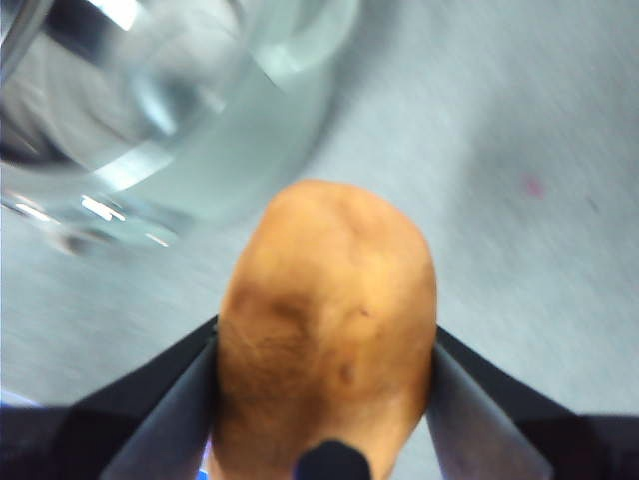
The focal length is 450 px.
Q1. Tell me how far it is between the spot at <297, 138> and the spot at <113, 356>.
a) 108 mm
b) 52 mm
c) 224 mm
A1. c) 224 mm

Q2. Tell me how far it is between the spot at <409, 56> and the spot at <93, 252>.
a) 287 mm
b) 144 mm
A2. a) 287 mm

Q3. Tell me how far it is between the spot at <112, 170> and the spot at <348, 83>.
a) 188 mm
b) 823 mm
c) 393 mm
d) 90 mm
A3. a) 188 mm

Q4. depth check: the spot at <113, 356> vs the spot at <590, 156>, which is farther
a) the spot at <113, 356>
b) the spot at <590, 156>
A4. a) the spot at <113, 356>

Q5. The spot at <112, 170> vs the spot at <348, 83>, which is nearer the lens?
a) the spot at <348, 83>
b) the spot at <112, 170>
A5. b) the spot at <112, 170>

Q6. Could you check which is nearer to the camera, the spot at <297, 138> or the spot at <93, 252>?
a) the spot at <93, 252>
b) the spot at <297, 138>
A6. b) the spot at <297, 138>

